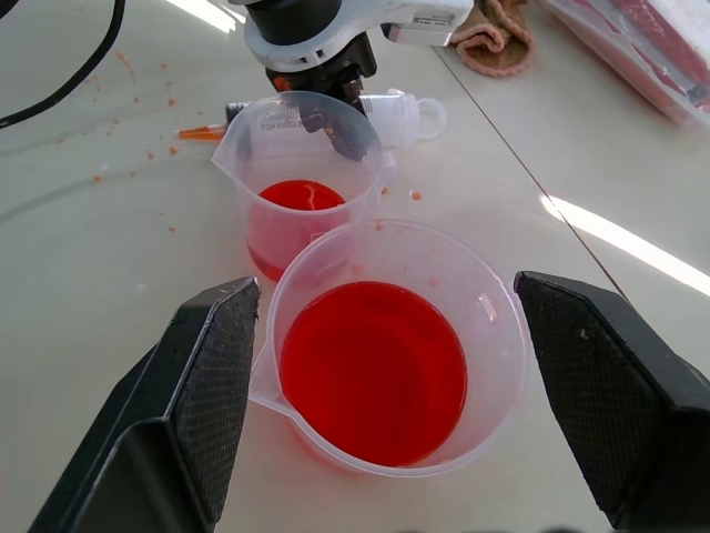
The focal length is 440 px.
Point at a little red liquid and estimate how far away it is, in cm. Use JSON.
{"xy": [405, 350], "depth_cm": 21.4}
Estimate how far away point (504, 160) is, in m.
0.349
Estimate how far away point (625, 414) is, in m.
0.064
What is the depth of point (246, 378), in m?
0.089
